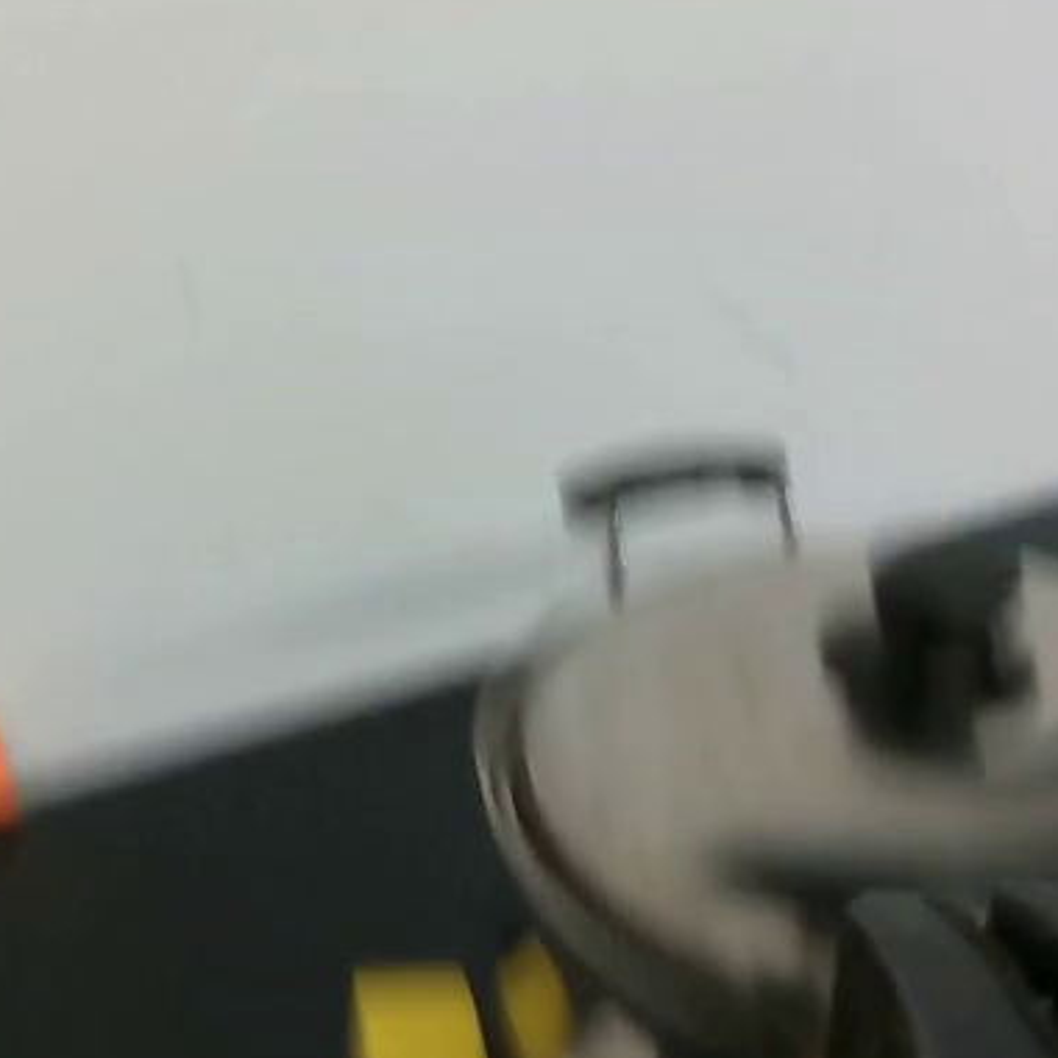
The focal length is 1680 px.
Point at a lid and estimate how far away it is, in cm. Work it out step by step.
Pixel: (797, 730)
Endpoints: (732, 1046), (921, 555)
Apparent size = sqrt((921 - 732)**2 + (1046 - 555)**2) = 526 px
Real size ~ 13.5 cm
Depth = focal length * real size / apparent size = 1680 * 13.5 / 526 = 43.1 cm
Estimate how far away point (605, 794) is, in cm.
44.8
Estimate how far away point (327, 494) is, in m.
0.69
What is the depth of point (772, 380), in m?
0.76
